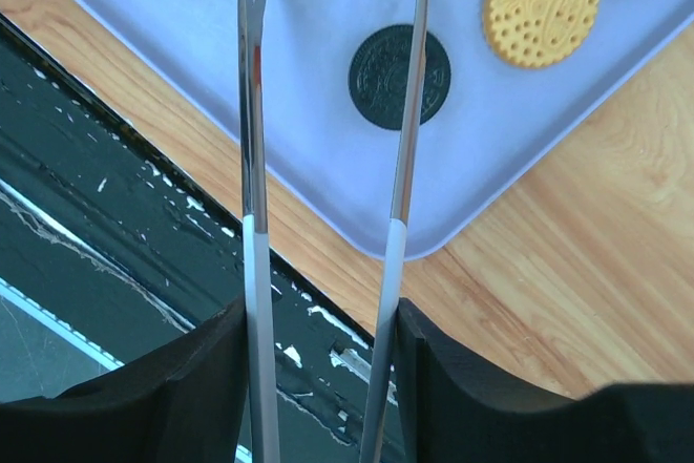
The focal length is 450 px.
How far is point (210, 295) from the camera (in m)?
0.266
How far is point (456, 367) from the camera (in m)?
0.087
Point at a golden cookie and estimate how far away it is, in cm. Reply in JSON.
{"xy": [535, 28], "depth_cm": 19.4}
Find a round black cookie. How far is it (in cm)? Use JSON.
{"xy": [377, 72], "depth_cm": 20.2}
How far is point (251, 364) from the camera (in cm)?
13.0
